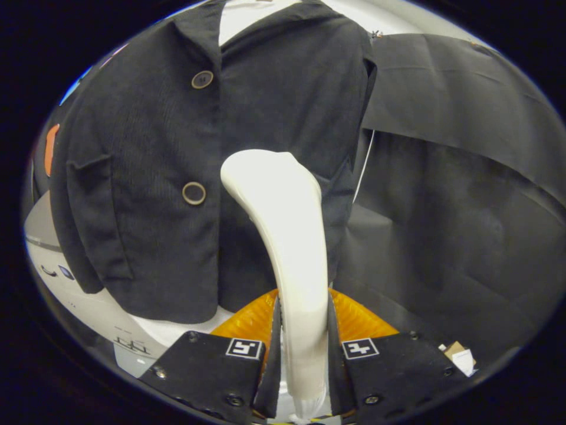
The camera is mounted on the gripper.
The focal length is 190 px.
the surface at (x=443, y=154) distance from the surface at (x=421, y=217): 27 centimeters
the surface at (x=220, y=336) depth (from camera): 7 centimeters
depth at the surface at (x=427, y=173): 49 centimeters
lens-to-surface at (x=431, y=114) distance: 35 centimeters
farther one between the surface at (x=406, y=288) and the surface at (x=379, y=173): the surface at (x=379, y=173)
est. distance the surface at (x=220, y=336) to the surface at (x=431, y=114): 68 centimeters
